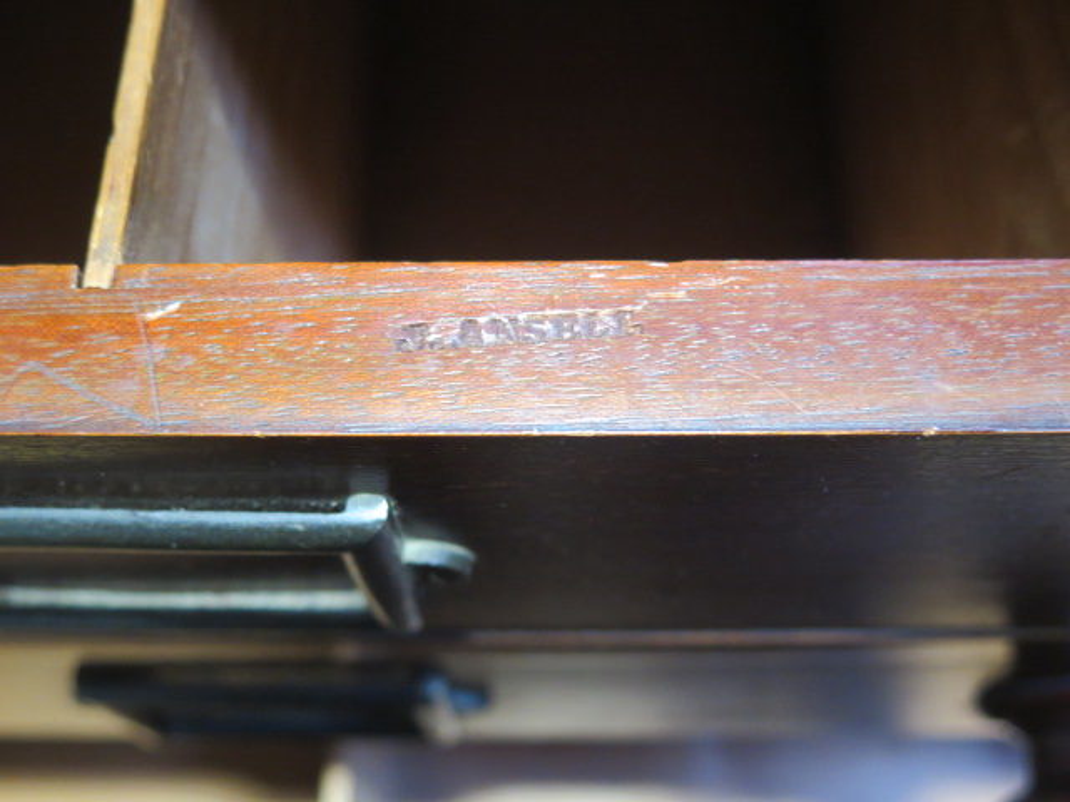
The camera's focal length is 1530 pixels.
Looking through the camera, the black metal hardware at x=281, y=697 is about 325 mm away.
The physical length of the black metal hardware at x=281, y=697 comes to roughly 85 mm.
